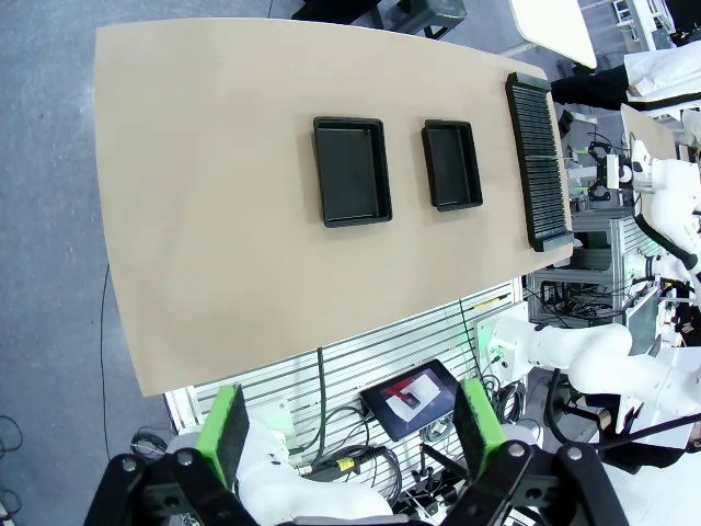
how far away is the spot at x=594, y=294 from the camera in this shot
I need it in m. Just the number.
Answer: 2.187
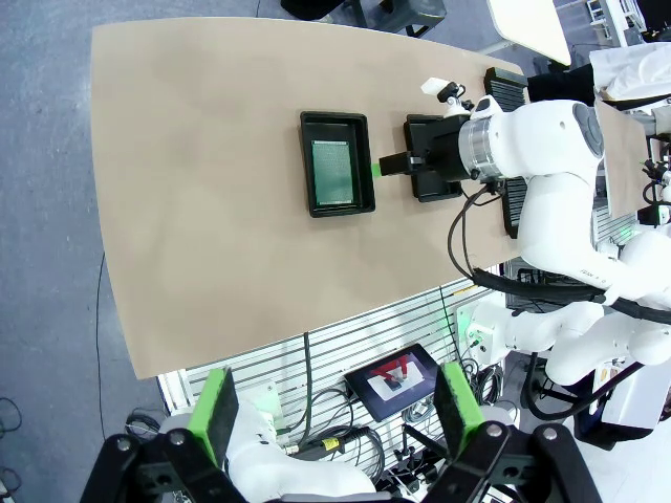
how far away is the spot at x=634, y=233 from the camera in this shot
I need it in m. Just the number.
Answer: 2.017
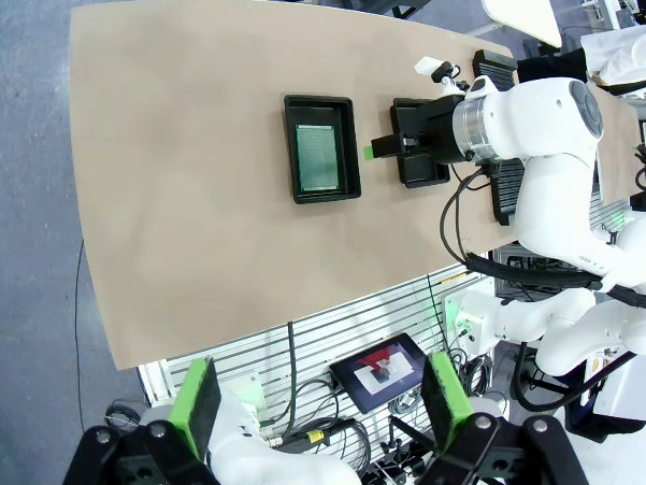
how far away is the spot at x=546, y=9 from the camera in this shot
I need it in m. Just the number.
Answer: 1.205
